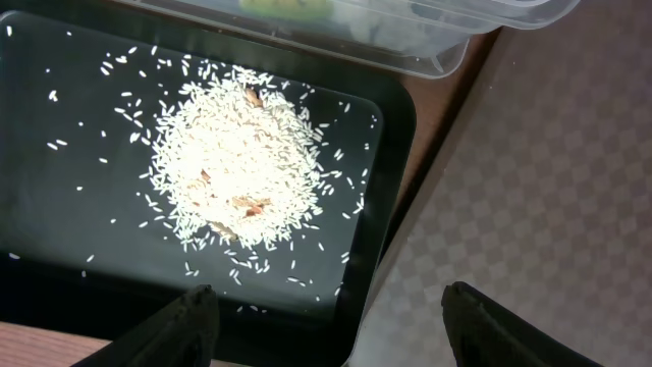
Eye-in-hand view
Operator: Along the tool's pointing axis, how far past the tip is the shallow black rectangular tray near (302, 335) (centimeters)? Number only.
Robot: 9.6
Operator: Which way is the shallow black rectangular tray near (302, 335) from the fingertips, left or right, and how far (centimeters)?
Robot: left by 1.9
